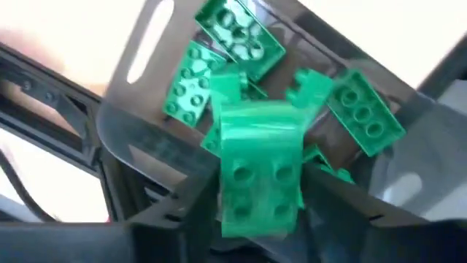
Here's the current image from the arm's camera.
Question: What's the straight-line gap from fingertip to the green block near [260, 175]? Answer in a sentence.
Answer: The green block near [260, 175] sits 0.015 metres from the gripper's fingertips.

